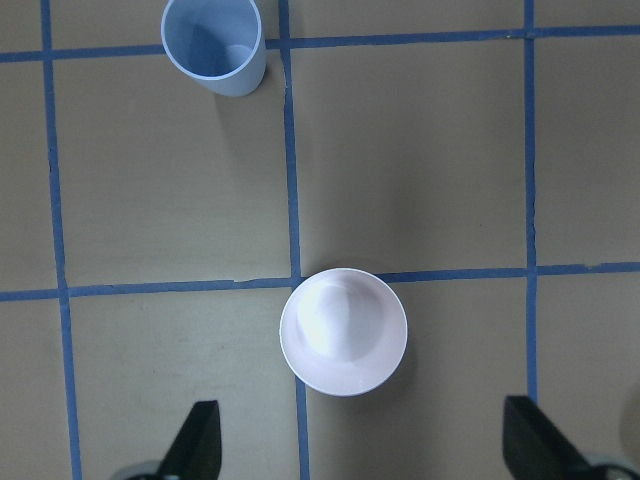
the surface at x=617, y=71 depth	17.9 in
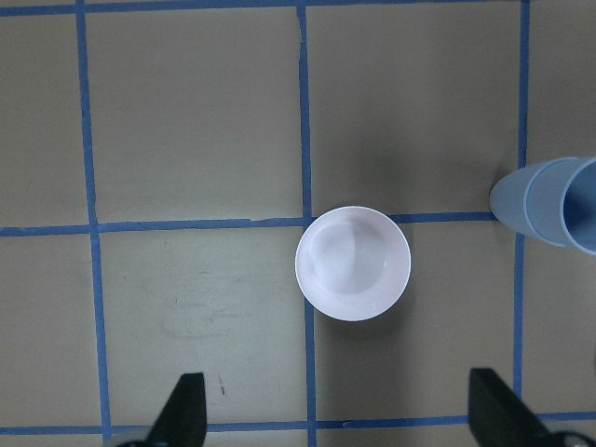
the surface at x=23, y=42 depth	18.2 in
